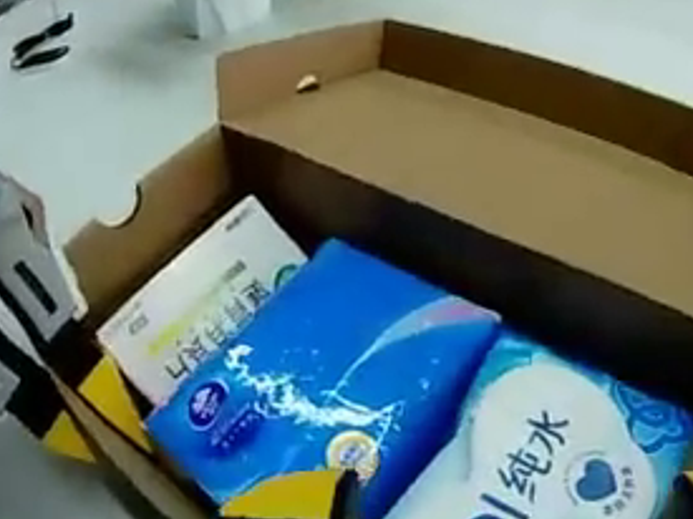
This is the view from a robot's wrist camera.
the blue soft pack at pixel <318, 381> distance to camera	20.7 cm
estimated depth of the spot at <671, 59>	47.3 cm
3D dist the spot at <328, 157> to the blue soft pack at pixel <318, 381>	11.2 cm
front-most of the spot at <666, 71>, the spot at <560, 517>	The spot at <560, 517>
